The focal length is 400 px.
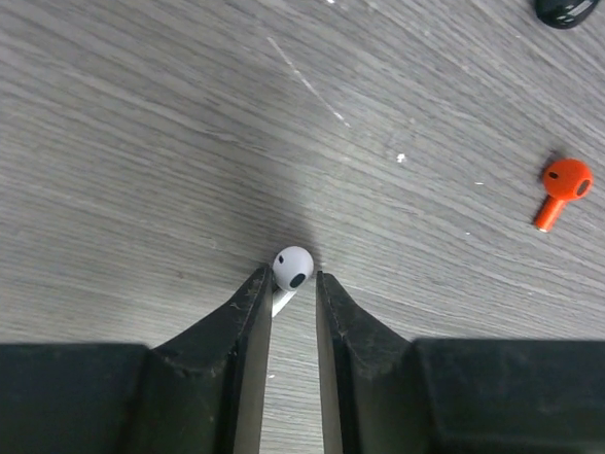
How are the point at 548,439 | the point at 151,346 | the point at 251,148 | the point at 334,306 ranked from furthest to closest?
the point at 151,346
the point at 251,148
the point at 334,306
the point at 548,439

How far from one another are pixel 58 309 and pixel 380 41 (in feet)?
0.447

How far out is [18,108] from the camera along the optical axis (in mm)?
105

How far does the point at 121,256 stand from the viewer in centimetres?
13.2

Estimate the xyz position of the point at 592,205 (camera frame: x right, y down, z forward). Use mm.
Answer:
(126, -9, 175)

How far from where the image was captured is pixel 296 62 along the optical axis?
4.61 inches

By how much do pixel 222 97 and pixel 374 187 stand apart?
0.060m

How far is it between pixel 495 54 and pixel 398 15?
37 mm

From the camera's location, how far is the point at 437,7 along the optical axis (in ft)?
0.392

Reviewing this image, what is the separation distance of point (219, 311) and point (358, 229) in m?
0.069

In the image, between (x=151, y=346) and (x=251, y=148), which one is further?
(x=151, y=346)

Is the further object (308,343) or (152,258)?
(308,343)

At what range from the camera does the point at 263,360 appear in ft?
0.376

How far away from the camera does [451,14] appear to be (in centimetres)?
12.2

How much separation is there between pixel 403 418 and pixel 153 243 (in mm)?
110

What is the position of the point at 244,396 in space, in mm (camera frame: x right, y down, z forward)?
(-11, 31, 73)

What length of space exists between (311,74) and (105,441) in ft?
0.362

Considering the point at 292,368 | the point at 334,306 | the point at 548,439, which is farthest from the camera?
the point at 292,368

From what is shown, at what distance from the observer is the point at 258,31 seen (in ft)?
0.364

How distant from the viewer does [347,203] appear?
0.144 m

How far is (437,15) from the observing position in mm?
121

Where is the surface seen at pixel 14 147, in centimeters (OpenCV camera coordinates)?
(-7.9, -2.2, 10.9)

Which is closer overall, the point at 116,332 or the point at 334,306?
the point at 334,306
